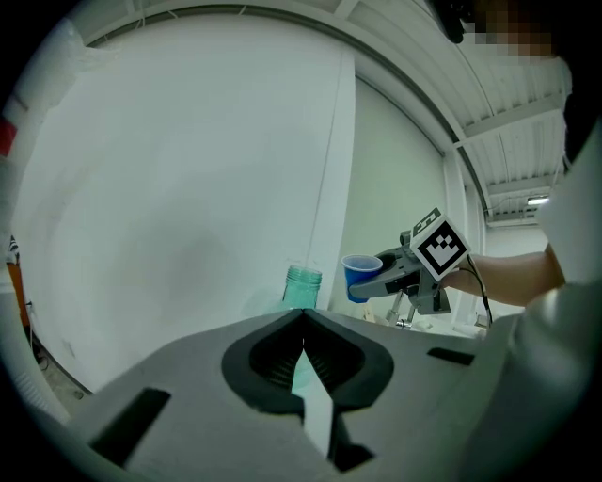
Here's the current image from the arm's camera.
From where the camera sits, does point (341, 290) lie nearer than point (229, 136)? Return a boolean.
false

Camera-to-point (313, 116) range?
39.4 centimetres

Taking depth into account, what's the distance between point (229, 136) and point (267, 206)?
22.7 centimetres

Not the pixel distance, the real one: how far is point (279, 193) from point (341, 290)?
44.5 centimetres

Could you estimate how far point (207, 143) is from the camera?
29.3 centimetres

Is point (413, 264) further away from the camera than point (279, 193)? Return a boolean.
false

